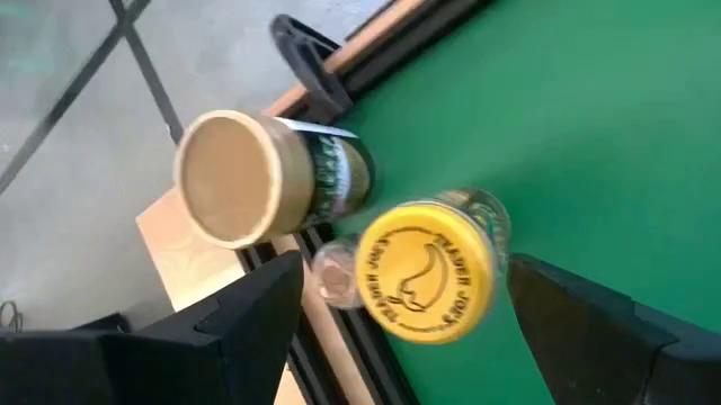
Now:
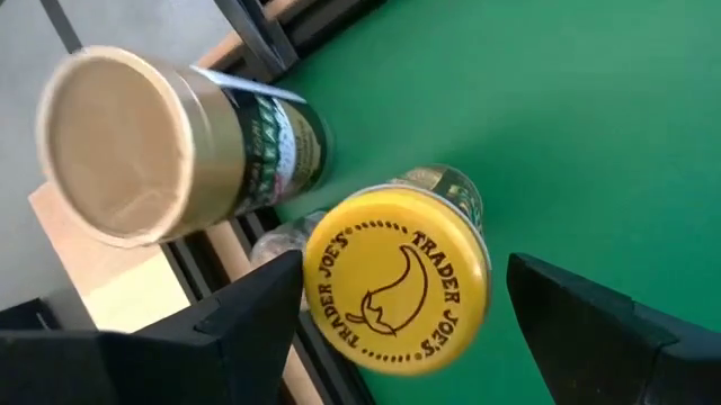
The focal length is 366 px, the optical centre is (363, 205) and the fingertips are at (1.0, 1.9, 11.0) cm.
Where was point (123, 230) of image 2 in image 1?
[229, 235]
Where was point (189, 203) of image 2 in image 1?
[276, 216]
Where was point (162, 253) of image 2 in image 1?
[239, 263]
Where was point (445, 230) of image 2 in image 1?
[458, 232]
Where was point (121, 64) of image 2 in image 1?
[232, 120]
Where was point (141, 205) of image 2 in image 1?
[241, 218]
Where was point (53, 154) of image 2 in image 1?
[184, 184]
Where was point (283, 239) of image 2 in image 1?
[339, 248]
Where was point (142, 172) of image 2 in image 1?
[242, 195]
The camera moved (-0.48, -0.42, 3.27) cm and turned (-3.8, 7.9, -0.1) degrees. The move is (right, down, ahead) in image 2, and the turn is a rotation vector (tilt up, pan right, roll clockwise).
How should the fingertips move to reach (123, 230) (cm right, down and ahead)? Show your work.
In image 1: (229, 235)
Lens distortion: small
Corrected for the turn = (229, 235) rotated by (3.8, -7.9, 0.1) degrees = (169, 211)
Shift in x = 169 - 123 = 46 px
Pixels from centre = 169 - 363 = -194 px
Depth = (focal length * move right - pixels from centre * move ahead) / shift = (366 * (-0.48) - (-194) * 3.27) / 46 = (-175.68 - (-634.38)) / 46 = 458.7 / 46 = 10.0 cm
Right of the camera = (x - centre x) * depth / focal length = (123 - 363) * 10.0 / 366 = -6.6 cm
Down from the camera = (y - centre y) * depth / focal length = (230 - 205) * 10.0 / 366 = 0.7 cm
Offset = (right, down, depth) - fingertips = (-6.6, 0.7, 10.0) - (1.0, 1.9, 11.0) = (-7.6, -1.2, -1.0) cm
If I closed now, would that point be between the fingertips? no
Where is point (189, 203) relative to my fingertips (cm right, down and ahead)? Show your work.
In image 1: (276, 216)
Lens distortion: small
Corrected for the turn = (276, 216) rotated by (3.8, -7.9, 0.1) degrees = (220, 191)
Shift in x = 220 - 189 = 31 px
Pixels from centre = 220 - 363 = -143 px
Depth = (focal length * move right - pixels from centre * move ahead) / shift = (366 * (-0.48) - (-143) * 3.27) / 31 = (-175.68 - (-467.61)) / 31 = 291.93 / 31 = 9.4 cm
Right of the camera = (x - centre x) * depth / focal length = (189 - 363) * 9.4 / 366 = -4.5 cm
Down from the camera = (y - centre y) * depth / focal length = (203 - 205) * 9.4 / 366 = -0.1 cm
Offset = (right, down, depth) - fingertips = (-4.5, -0.1, 9.4) - (1.0, 1.9, 11.0) = (-5.5, -2.0, -1.6) cm
If I closed now, would that point be between the fingertips? no
